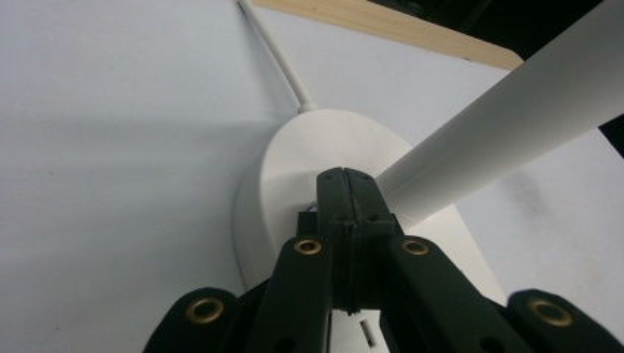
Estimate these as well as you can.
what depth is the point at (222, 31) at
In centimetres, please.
I'd estimate 17.8 cm.
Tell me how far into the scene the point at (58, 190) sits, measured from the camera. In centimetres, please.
10.1 cm or so.
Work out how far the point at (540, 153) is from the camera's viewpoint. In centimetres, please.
It's roughly 8.0 cm from the lens.
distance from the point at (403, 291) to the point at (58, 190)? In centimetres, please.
About 10.8 cm apart.
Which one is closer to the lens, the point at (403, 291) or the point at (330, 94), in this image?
The point at (403, 291) is in front.
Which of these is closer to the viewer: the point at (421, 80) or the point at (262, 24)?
Pretty sure it's the point at (262, 24).
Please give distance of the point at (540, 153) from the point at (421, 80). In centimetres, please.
Straight line: 21.3 cm.
